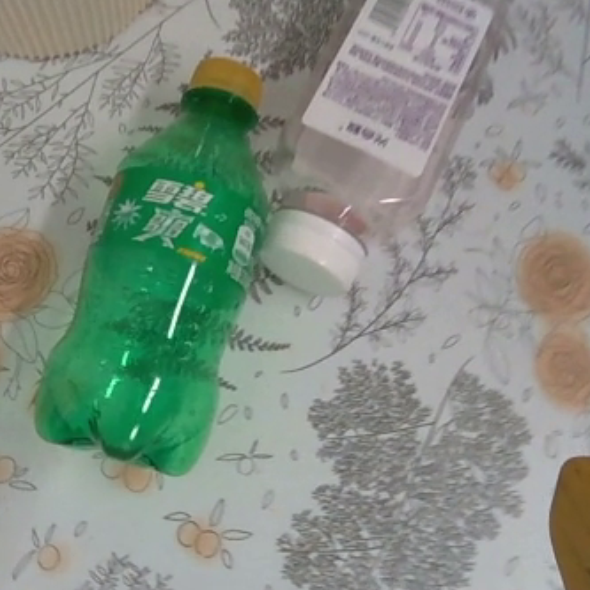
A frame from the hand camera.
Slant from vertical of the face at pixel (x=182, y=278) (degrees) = 72
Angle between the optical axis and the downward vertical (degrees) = 17
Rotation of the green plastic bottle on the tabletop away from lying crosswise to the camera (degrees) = 77
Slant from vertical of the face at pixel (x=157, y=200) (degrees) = 84
